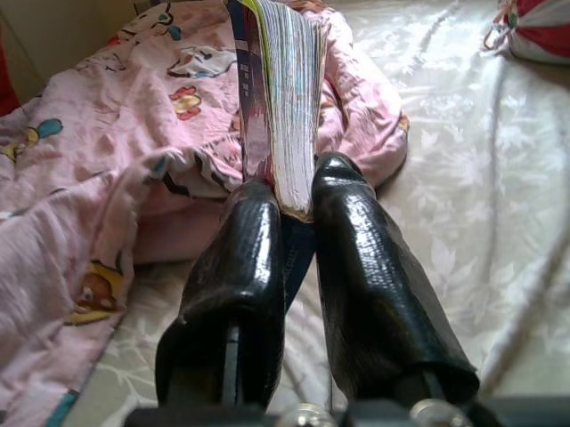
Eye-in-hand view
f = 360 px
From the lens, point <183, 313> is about 7 cm away.
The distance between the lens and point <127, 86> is 74 cm.
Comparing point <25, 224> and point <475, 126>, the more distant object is point <475, 126>.
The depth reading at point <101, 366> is 31 cm.
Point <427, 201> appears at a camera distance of 43 cm.
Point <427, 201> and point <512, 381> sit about 21 cm from each other.
